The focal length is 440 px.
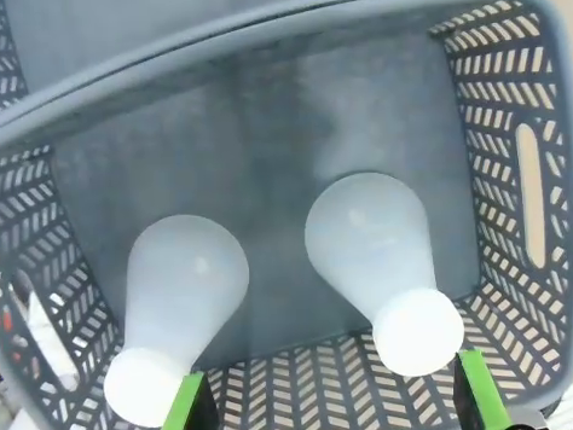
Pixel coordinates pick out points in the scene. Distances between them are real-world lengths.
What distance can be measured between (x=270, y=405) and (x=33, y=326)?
0.525 feet

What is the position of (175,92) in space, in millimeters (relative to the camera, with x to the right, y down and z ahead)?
(-70, -79, 269)

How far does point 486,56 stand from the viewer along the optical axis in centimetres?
21.7

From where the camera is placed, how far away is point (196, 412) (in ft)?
0.390

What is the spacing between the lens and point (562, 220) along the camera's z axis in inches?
7.49

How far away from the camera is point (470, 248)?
1.016ft

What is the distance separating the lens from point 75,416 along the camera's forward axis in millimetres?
231

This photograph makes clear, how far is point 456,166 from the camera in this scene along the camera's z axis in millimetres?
291

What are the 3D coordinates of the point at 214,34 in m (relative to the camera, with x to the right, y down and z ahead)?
(-0.026, -0.066, 0.149)

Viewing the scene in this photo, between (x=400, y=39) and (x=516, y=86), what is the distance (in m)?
0.093

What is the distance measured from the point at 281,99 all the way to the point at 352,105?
0.046 m

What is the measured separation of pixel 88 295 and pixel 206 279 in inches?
4.22

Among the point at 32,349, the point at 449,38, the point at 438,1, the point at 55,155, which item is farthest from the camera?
the point at 55,155

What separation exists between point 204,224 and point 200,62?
0.149 m

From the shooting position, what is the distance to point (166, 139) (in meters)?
0.279

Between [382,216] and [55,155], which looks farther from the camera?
[55,155]

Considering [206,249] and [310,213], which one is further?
[310,213]

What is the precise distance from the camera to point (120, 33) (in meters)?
0.258

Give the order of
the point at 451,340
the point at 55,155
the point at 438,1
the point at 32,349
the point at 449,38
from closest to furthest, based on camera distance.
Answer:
the point at 438,1, the point at 451,340, the point at 32,349, the point at 449,38, the point at 55,155

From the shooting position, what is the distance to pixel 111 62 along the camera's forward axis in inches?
5.90

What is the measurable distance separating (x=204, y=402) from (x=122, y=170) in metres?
0.199

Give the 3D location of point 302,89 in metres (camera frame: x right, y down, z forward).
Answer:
(0.010, -0.080, 0.273)

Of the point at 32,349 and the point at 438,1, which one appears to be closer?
the point at 438,1
